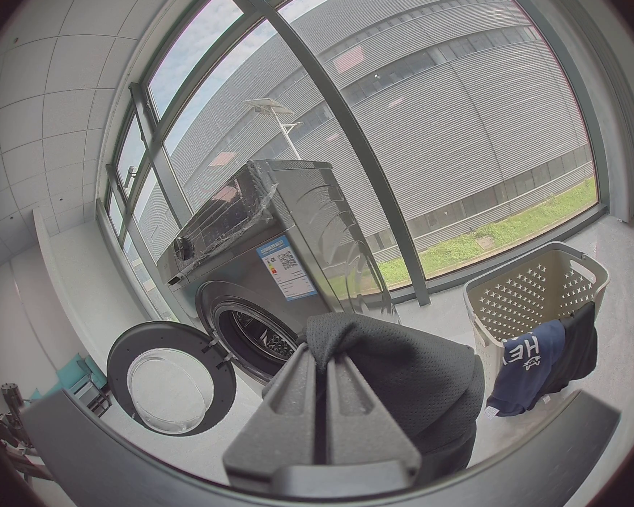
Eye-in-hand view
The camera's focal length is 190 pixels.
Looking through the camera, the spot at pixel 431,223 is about 87.9 centimeters away.
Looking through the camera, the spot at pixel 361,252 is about 54.2 centimeters away.
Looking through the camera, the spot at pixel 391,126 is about 73.5 centimeters away.
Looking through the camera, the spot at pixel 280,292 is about 33.0 centimeters away.
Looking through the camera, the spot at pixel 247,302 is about 40.1 centimeters away.
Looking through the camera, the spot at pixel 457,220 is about 82.1 centimeters away.
